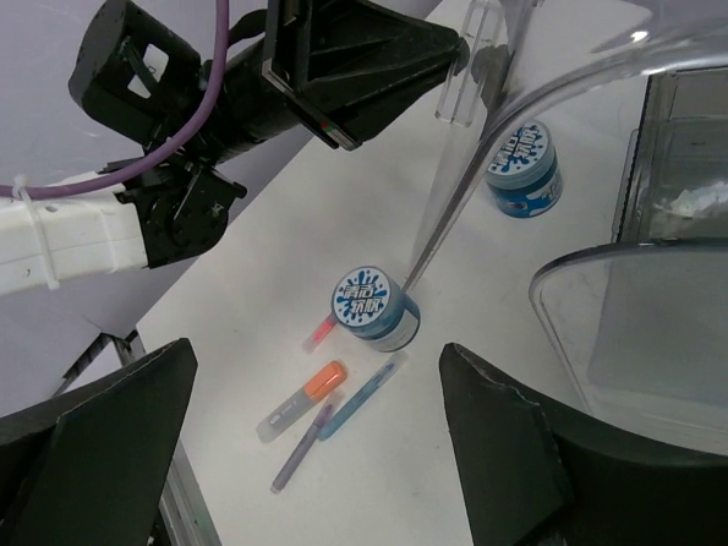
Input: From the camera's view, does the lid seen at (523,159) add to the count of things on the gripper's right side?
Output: yes
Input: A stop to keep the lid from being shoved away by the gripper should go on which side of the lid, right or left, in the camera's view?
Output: right
